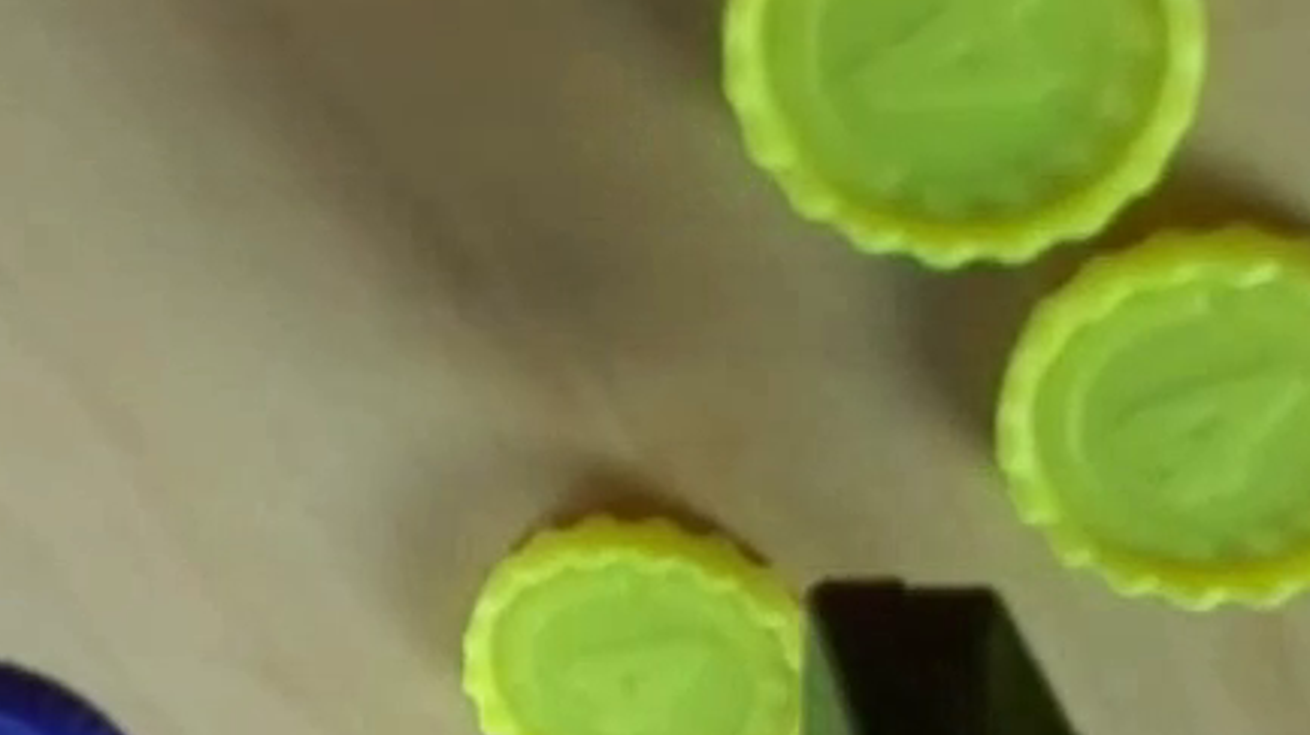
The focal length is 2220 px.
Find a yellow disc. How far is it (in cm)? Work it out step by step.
Location: (957, 7)
Endpoints: (724, 40), (1202, 40)
Size in the image = 1202 - 724 = 478 px
Physical size ≈ 3.1 cm
Distance = focal length · physical size / size in the image = 2220 · 3.1 / 478 = 14.4 cm
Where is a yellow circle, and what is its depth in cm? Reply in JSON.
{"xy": [1226, 391], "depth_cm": 15.9}
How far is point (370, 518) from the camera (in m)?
0.19
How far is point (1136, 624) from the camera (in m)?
0.18
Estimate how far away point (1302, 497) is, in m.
0.16
